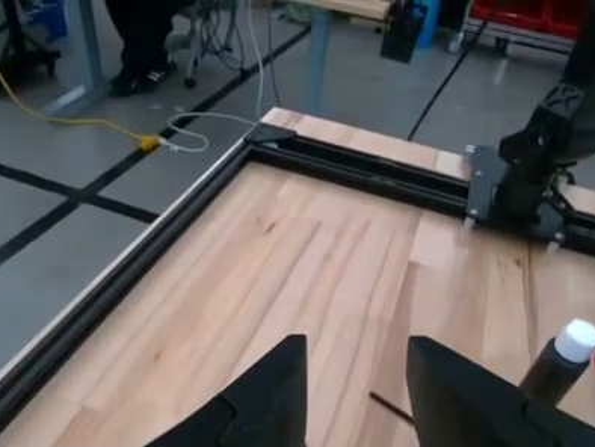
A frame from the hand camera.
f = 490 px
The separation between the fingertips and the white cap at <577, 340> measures 31.9 cm.
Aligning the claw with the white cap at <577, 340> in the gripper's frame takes 18.6 cm right and 11.5 cm down.
